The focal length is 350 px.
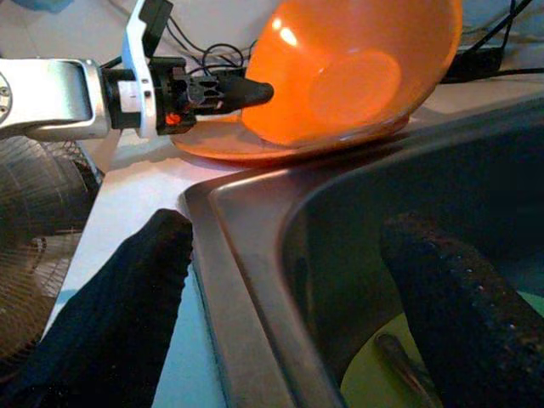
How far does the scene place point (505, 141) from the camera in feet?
0.943

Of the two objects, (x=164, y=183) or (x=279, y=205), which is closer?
(x=279, y=205)

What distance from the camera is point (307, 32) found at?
37.0 cm

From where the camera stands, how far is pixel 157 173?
0.330 m

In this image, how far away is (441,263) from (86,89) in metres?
0.273

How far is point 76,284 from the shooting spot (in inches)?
7.47

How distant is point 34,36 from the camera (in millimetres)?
703

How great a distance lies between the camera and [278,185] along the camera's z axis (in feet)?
0.793

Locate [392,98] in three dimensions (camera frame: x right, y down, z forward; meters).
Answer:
(0.102, -0.087, 0.291)

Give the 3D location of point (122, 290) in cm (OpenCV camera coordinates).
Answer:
(-2.9, 1.8, 6.7)

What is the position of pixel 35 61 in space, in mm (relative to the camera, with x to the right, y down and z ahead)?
(-171, -99, 244)

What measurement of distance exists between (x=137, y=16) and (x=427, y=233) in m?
0.286

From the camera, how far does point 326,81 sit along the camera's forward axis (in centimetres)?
35.6

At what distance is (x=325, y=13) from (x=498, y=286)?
365 millimetres

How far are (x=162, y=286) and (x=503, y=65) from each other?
53.6 centimetres

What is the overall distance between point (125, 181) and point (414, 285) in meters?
0.308

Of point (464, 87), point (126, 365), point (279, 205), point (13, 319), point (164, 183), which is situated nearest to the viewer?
point (126, 365)

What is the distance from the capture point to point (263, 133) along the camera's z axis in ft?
1.058

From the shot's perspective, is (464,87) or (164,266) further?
(464,87)

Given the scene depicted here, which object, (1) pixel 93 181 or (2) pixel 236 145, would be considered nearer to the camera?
(2) pixel 236 145

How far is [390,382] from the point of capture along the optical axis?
265mm

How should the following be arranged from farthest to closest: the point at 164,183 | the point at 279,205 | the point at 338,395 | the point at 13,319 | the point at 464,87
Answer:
1. the point at 13,319
2. the point at 464,87
3. the point at 164,183
4. the point at 279,205
5. the point at 338,395

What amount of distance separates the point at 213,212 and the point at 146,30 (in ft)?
0.564
